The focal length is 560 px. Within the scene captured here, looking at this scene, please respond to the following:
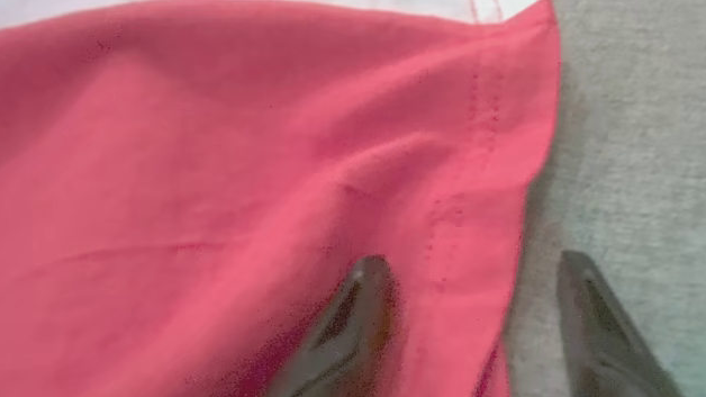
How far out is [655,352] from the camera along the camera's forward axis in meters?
0.078

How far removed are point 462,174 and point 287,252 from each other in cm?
3.6

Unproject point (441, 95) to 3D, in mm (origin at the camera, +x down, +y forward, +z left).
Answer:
(-21, 114, -18)

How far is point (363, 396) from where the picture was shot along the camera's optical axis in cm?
8.4

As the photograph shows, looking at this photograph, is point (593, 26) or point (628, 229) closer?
point (628, 229)

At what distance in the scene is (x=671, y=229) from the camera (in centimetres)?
9.0

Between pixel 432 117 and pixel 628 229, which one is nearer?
pixel 628 229

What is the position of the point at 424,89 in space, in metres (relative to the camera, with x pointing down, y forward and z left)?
(-0.022, 0.114, -0.015)

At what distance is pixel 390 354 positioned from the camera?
9.0 cm

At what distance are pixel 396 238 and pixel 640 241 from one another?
45mm

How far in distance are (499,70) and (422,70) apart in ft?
0.053

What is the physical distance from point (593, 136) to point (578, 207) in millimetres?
19

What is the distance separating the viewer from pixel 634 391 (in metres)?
0.068

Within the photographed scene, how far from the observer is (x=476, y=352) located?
0.086 m

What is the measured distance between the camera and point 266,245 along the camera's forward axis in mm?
100

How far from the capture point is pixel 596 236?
0.095m

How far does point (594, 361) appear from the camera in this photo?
7.3 cm

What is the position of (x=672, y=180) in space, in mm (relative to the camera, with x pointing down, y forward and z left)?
(-4, 97, -61)

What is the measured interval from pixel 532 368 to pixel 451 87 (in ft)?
0.192
